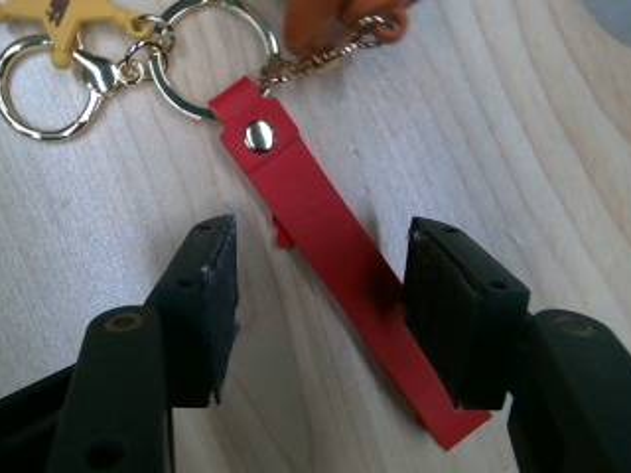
### Let me know the depth of the red strap at pixel column 304, row 186.
Around 104 mm

### dist point column 564, row 416 to the red strap at pixel column 304, row 186?
Around 68 mm

### Is it more than 170 mm from the camera to point column 409, row 138?
Nope

### distance from camera to point column 156, row 200?
Around 104 mm

### Ranking point column 517, row 377 and point column 578, row 272 by distance from the camera, which comes out farther?
Point column 578, row 272

### Tell me: point column 555, row 64 or point column 462, row 357, which is nearer the camera?
Point column 462, row 357

### Please tell me the depth of point column 564, row 416 as seen from the camera.
Around 55 mm

